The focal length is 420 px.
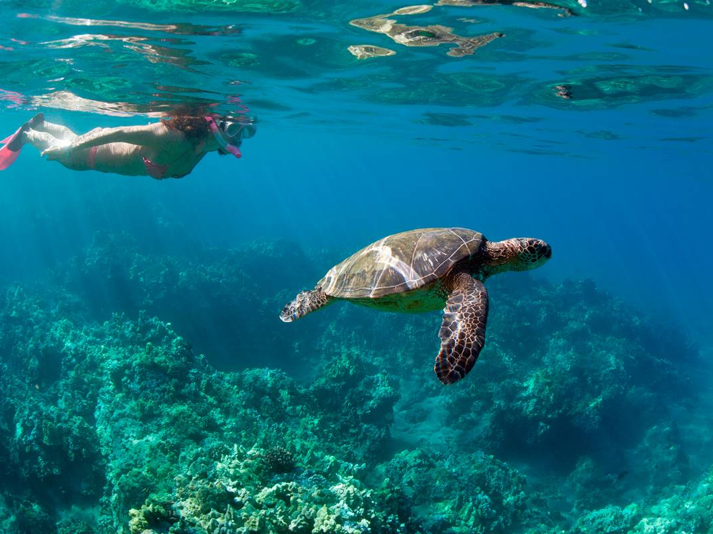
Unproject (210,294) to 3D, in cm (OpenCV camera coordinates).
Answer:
(-636, 118, 1856)

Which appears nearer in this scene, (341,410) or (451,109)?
(341,410)

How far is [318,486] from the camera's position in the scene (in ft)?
19.1

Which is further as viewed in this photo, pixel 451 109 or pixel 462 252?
pixel 451 109

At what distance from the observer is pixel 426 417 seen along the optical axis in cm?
1380

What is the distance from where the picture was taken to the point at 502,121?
80.7 ft

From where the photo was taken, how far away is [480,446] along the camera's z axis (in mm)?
12067

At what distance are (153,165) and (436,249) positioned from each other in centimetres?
662

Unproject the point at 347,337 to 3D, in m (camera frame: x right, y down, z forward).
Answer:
(-0.36, 3.01, 18.08)

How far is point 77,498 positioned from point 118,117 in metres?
24.1

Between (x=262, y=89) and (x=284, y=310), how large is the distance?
48.2 feet

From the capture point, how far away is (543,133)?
27.7m

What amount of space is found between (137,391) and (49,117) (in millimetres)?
27414

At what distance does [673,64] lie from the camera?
41.5ft

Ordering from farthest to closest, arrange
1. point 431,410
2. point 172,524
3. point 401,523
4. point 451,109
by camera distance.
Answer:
1. point 451,109
2. point 431,410
3. point 401,523
4. point 172,524

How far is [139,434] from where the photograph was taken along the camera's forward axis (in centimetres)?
766

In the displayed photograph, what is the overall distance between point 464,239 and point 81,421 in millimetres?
9677

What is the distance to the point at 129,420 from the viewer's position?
8.11 m

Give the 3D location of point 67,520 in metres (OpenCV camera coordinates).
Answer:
(-5.67, 4.97, 8.39)

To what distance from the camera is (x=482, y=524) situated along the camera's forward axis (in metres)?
8.37

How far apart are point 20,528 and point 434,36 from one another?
14.8 m

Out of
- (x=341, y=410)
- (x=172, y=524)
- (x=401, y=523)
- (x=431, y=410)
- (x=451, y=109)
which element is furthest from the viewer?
(x=451, y=109)

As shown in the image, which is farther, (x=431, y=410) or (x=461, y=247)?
(x=431, y=410)
